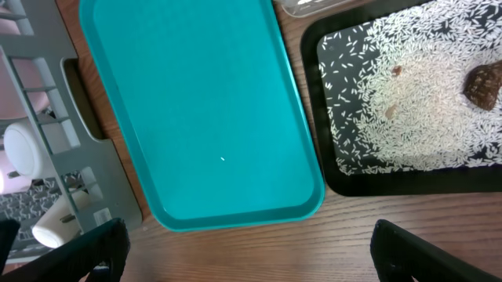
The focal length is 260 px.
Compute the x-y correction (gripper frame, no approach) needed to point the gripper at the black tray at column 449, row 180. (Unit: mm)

Right by 206 mm / down by 75 mm

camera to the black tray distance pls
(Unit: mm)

260 mm

